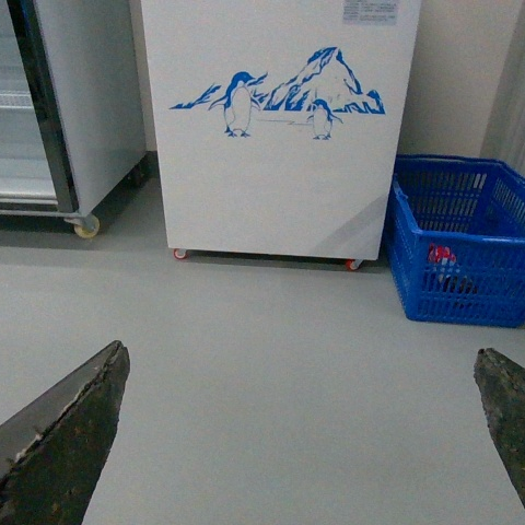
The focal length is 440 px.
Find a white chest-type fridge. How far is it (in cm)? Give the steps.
Position in the image: (278, 93)
Edges: (155, 133), (398, 133)
Size in pixels = 398 - 155 = 243 px
Real size ≈ 49.8 cm
Distance = focal length · real size / size in pixels = 440 · 49.8 / 243 = 90.2 cm
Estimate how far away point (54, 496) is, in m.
0.072
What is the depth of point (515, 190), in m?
1.040
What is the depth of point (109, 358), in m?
0.091
